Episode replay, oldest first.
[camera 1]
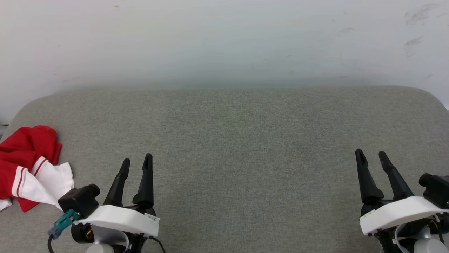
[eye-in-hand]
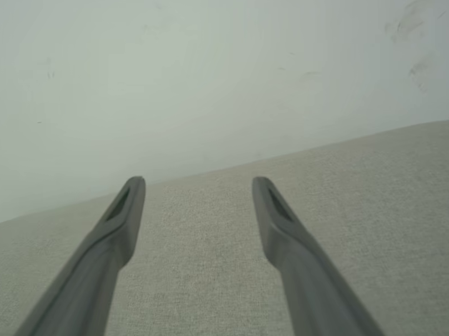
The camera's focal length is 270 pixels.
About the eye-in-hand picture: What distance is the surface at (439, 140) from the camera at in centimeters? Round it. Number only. 39
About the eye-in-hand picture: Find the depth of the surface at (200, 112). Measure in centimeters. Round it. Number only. 63
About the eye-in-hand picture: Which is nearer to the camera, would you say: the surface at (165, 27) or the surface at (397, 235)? surface at (397, 235)
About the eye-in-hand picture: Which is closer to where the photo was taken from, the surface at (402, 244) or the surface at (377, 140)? surface at (402, 244)
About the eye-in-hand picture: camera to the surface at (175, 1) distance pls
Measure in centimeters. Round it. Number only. 52
